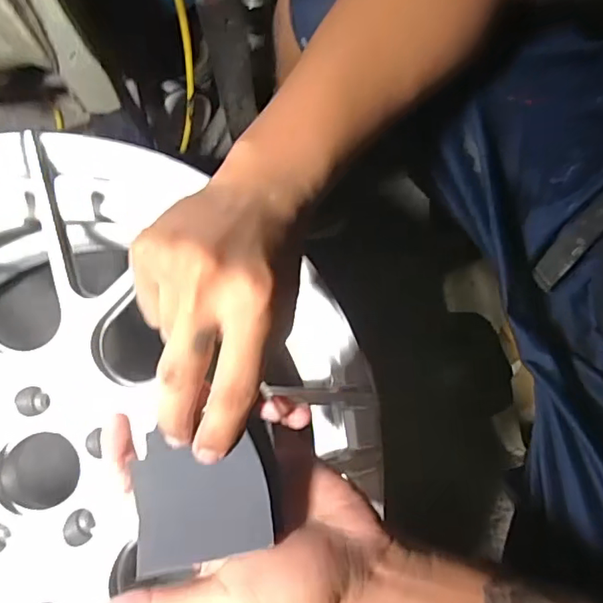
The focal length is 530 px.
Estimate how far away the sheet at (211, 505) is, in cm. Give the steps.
Endpoints: (155, 429), (155, 579)
Real size: about 7.4 cm
Size in pixels = 579 - 429 = 150 px
Depth = focal length * real size / size in pixels = 530 * 7.4 / 150 = 26.1 cm
